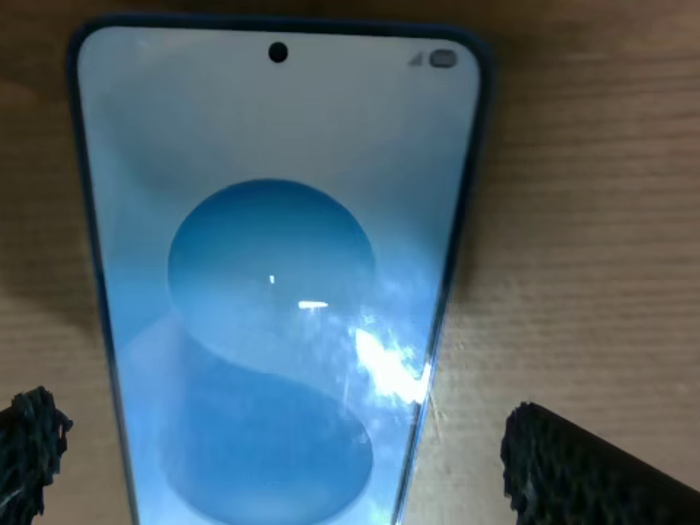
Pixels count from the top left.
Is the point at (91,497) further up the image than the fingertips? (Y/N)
N
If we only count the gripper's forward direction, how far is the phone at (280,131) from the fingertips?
0.8 in
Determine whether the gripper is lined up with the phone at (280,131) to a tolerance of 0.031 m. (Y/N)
N
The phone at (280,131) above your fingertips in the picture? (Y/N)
Y
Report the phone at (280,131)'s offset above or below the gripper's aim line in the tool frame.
2.2 in up
